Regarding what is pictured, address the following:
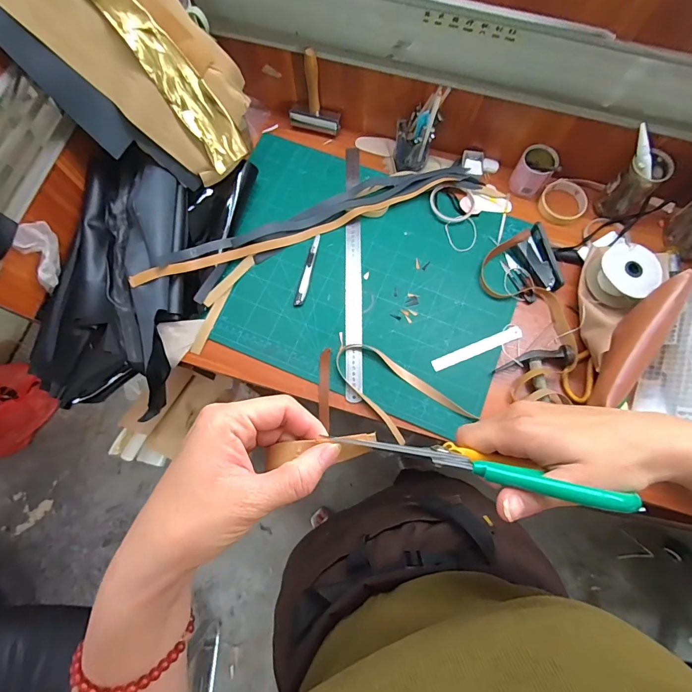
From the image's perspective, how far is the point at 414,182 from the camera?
2.474 feet

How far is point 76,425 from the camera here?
1.305 meters

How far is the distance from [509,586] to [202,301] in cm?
61.0

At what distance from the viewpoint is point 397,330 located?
0.693 meters

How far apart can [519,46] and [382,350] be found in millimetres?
509

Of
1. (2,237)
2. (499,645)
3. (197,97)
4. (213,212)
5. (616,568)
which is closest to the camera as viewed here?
(499,645)

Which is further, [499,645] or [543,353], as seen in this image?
[543,353]

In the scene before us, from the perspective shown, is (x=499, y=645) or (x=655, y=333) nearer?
(x=499, y=645)

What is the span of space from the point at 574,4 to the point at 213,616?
1.620m

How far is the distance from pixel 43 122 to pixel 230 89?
29.4 centimetres

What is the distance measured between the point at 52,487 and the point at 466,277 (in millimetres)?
1477

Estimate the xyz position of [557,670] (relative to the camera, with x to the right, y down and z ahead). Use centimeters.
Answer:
(10.9, 16.7, 19.9)

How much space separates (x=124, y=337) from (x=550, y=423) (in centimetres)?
64.3

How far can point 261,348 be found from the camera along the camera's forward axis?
0.689 m

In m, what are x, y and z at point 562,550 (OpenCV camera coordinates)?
(0.673, 0.638, 1.202)

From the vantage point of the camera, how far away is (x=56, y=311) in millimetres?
675

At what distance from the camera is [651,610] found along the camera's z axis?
117.7 centimetres

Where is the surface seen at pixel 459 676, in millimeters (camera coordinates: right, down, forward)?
(61, 179, 209)

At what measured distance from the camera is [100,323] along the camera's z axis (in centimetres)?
66.7

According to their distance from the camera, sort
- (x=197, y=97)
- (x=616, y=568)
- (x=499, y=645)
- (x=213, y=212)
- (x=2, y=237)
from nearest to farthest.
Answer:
(x=499, y=645) < (x=2, y=237) < (x=197, y=97) < (x=213, y=212) < (x=616, y=568)

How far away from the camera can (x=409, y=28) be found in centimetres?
64.3

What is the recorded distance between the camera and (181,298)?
68.4 centimetres

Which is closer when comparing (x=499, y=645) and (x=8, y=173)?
(x=499, y=645)
